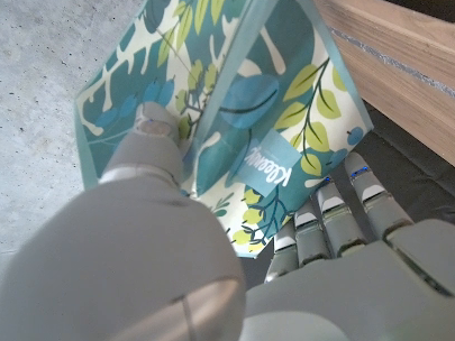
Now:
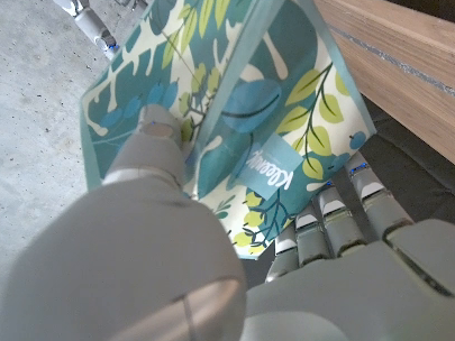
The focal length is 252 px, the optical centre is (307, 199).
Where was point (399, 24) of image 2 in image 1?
[377, 15]
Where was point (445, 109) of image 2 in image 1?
[423, 98]
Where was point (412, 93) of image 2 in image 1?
[393, 84]
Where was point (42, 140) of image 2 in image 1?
[16, 140]
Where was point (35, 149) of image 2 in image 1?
[9, 150]
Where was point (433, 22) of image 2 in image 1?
[408, 14]
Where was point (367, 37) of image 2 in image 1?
[348, 29]
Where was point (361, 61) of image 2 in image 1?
[343, 53]
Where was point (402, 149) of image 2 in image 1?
[385, 139]
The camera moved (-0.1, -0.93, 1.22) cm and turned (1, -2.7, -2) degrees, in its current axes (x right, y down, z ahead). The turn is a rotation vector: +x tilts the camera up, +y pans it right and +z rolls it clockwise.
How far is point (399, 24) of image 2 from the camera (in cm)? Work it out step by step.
Same point in image 1: (377, 15)
Lens distortion: small, but non-square pixels can throw off triangulation
Depth by eye ≈ 35.4 cm
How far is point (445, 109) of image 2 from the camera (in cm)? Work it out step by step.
Same point in image 1: (423, 98)
Lens distortion: small, but non-square pixels can throw off triangulation
Depth by eye ≈ 42.6 cm
